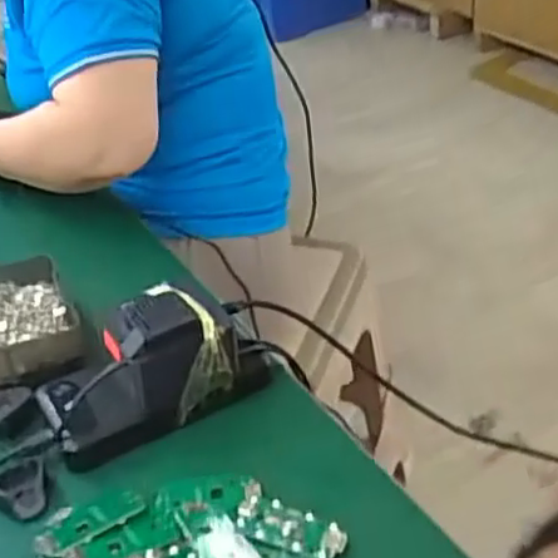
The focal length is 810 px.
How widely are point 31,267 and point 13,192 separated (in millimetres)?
213

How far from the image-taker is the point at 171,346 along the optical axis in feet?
1.74

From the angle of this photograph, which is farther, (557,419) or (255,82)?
(557,419)

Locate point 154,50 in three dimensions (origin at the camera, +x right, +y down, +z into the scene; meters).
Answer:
(-0.117, -0.215, 0.746)

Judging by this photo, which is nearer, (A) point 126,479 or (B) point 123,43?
(A) point 126,479

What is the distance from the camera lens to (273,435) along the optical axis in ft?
1.84

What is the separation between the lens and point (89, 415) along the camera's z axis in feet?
1.74

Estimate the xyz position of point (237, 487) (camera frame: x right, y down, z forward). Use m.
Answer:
(-0.026, 0.129, 0.516)

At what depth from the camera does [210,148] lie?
33.65 inches

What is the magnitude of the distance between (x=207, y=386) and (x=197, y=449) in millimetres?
42

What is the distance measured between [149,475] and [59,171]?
0.36m

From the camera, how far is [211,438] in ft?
1.83

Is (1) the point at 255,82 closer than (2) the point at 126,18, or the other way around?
(2) the point at 126,18

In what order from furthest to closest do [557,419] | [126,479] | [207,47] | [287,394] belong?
[557,419] > [207,47] > [287,394] > [126,479]

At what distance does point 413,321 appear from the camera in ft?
5.43

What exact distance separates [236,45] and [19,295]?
0.37 meters

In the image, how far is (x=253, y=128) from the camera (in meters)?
0.89

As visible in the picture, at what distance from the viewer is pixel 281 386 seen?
598mm

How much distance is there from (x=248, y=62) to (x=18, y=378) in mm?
447

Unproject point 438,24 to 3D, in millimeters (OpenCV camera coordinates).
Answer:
(550, -880, 2727)

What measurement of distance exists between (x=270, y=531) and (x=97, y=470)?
0.13 m

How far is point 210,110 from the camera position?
855 mm

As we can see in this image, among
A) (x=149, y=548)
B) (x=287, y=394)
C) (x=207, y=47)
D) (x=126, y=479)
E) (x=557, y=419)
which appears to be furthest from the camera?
(x=557, y=419)
